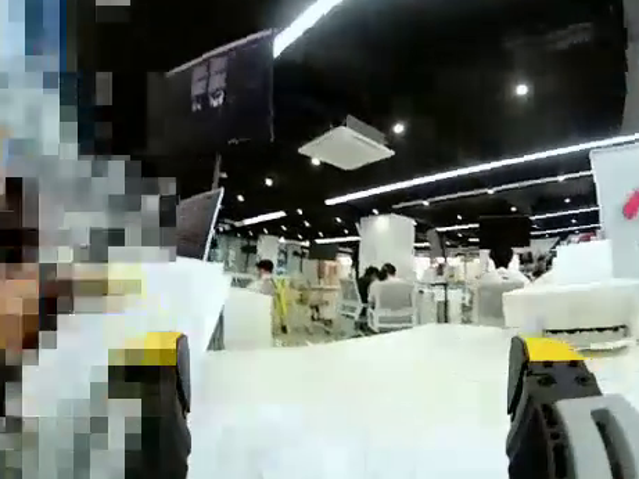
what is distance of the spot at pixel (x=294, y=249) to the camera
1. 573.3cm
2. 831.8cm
1
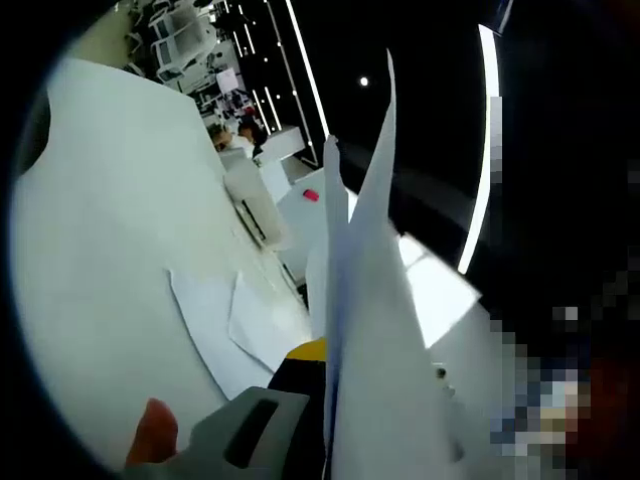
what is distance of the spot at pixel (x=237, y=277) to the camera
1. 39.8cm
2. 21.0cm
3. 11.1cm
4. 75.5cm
1
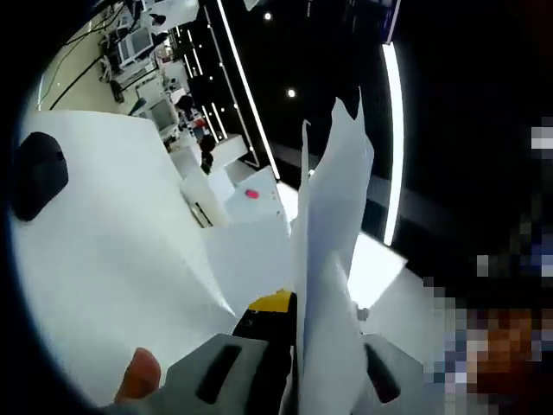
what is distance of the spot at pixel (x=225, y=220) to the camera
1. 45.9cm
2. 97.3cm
2
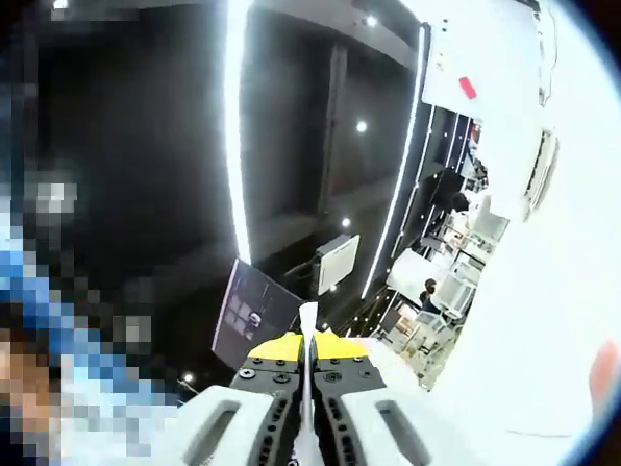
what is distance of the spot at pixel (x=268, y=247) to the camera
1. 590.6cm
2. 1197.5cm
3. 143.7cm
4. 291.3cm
4
